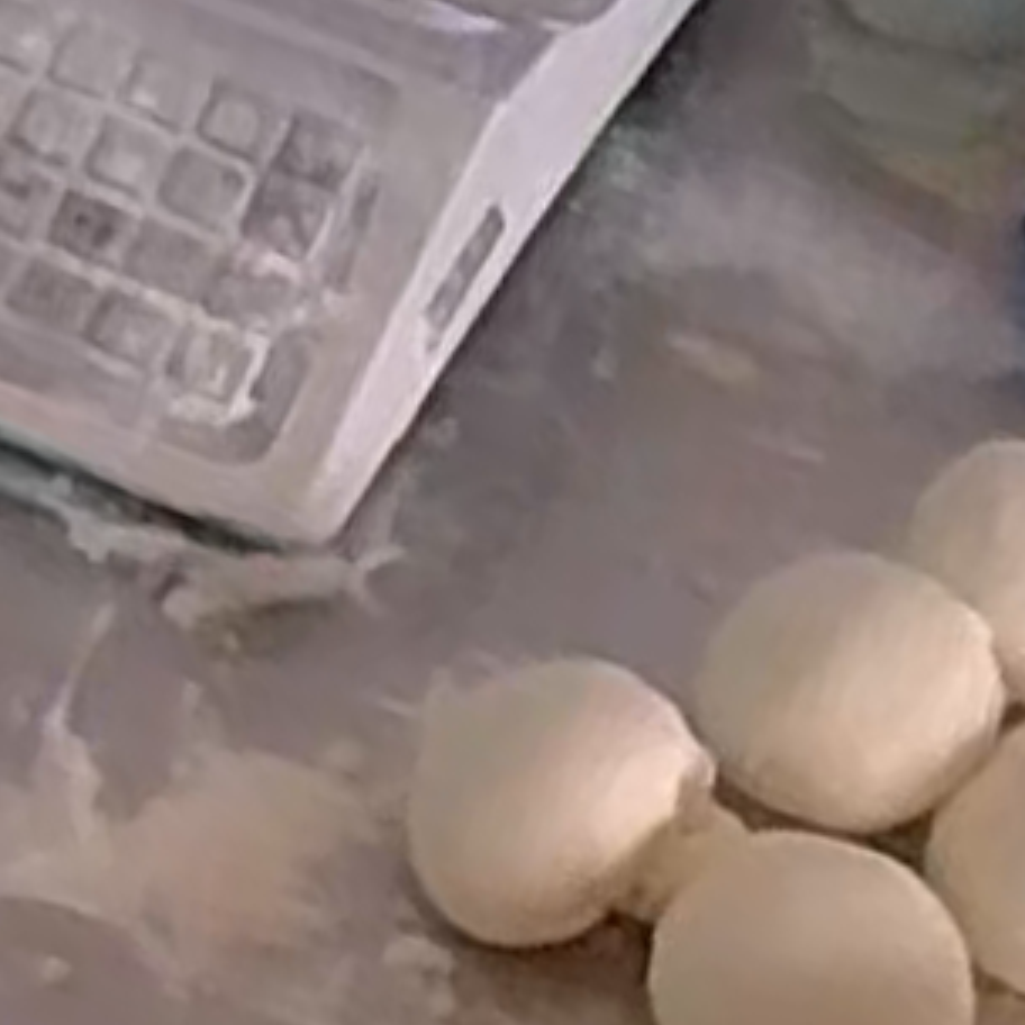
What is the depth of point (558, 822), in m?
0.52
